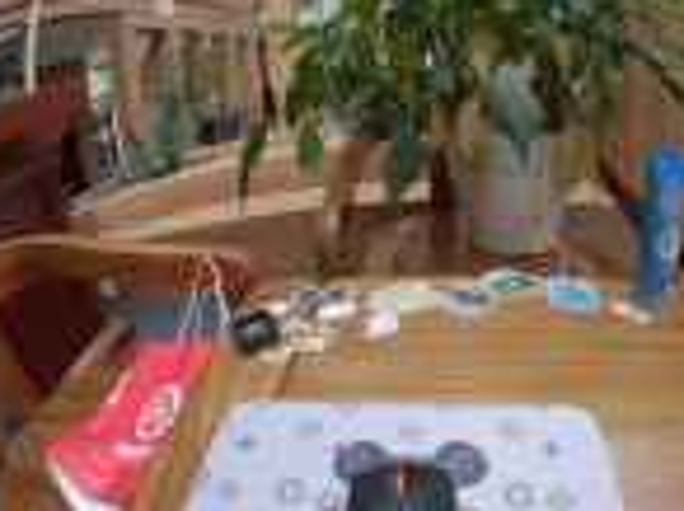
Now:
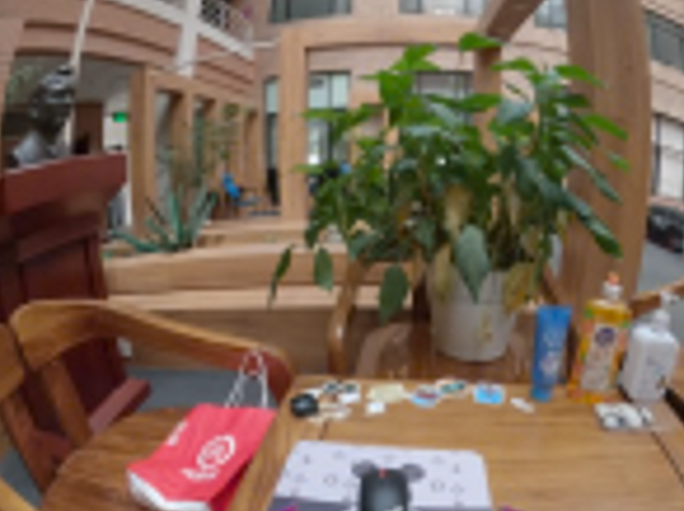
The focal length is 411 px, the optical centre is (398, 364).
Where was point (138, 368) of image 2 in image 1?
[124, 308]
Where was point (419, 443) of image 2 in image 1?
[469, 392]
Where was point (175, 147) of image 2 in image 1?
[162, 82]
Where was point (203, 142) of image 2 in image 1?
[192, 73]
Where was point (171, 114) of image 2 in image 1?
[154, 52]
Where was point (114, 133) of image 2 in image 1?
[100, 84]
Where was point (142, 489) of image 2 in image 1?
[61, 483]
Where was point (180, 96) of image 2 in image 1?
[162, 33]
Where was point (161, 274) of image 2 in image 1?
[144, 203]
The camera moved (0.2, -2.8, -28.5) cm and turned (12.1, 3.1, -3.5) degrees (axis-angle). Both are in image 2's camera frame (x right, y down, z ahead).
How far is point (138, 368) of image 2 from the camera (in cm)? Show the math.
Same point in image 1: (124, 308)
Lens distortion: too large to triangulate
Depth by eye ~ 187.0 cm
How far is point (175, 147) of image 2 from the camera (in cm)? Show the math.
Same point in image 1: (162, 82)
Lens distortion: too large to triangulate
Depth by eye ~ 468.9 cm
